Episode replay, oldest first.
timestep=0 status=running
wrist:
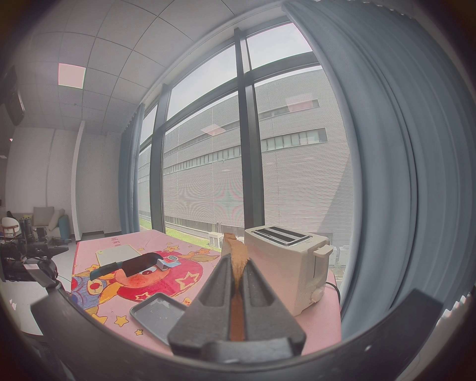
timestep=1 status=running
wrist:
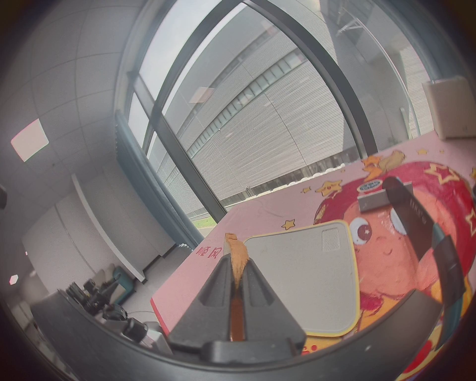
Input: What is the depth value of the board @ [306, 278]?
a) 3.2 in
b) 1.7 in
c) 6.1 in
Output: c)
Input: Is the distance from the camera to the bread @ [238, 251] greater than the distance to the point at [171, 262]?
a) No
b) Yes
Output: a)
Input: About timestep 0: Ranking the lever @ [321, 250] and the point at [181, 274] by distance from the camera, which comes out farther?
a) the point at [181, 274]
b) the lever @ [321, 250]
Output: a)
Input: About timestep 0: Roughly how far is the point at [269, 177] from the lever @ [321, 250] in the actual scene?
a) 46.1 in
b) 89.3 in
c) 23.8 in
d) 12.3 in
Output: c)
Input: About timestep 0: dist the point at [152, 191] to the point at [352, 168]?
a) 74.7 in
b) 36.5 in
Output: a)
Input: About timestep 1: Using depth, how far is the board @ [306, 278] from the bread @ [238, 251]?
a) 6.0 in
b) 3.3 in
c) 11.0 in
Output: a)
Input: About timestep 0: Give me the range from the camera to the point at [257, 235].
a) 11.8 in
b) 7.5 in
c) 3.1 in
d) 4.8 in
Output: a)
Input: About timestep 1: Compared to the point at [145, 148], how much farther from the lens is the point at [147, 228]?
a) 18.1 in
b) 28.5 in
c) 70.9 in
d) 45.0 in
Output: b)
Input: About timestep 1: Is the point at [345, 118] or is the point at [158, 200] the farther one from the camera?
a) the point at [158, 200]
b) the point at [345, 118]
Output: a)
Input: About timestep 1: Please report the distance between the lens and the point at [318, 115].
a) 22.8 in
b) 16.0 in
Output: a)
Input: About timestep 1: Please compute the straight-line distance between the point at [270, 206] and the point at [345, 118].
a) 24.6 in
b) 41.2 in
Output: a)
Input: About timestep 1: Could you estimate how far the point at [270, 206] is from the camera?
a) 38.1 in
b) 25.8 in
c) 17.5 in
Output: c)
